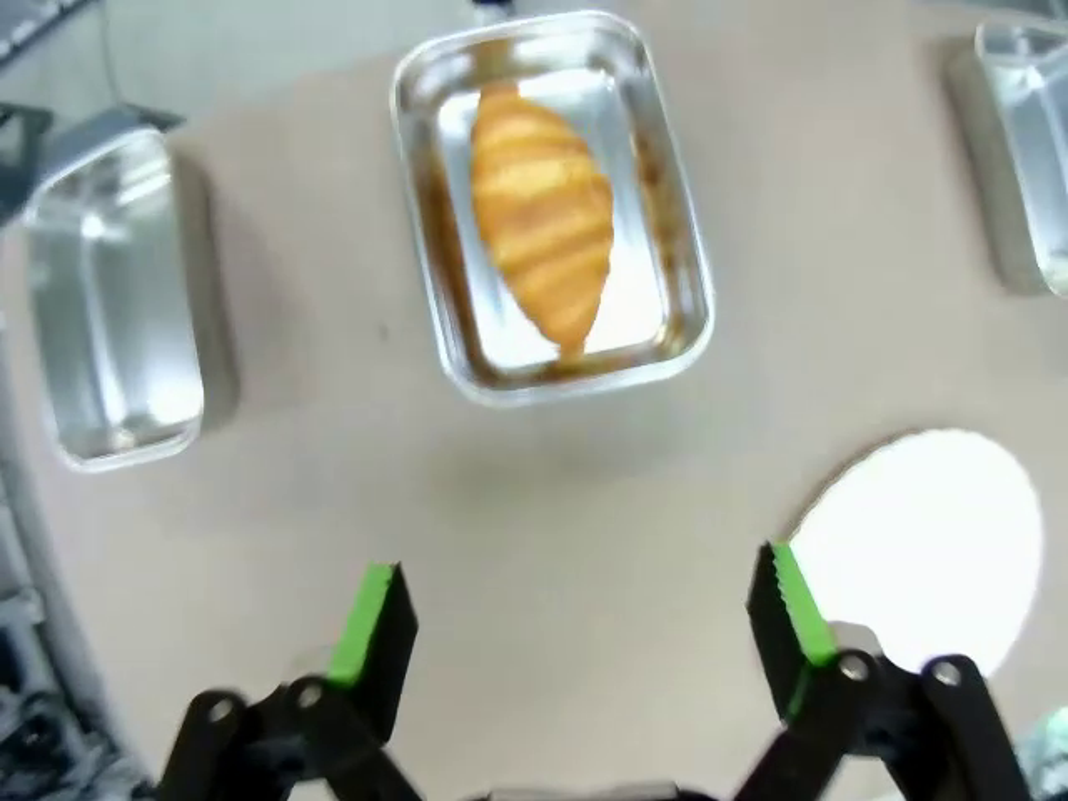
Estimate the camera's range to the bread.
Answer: 27.5 cm
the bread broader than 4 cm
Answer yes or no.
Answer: yes
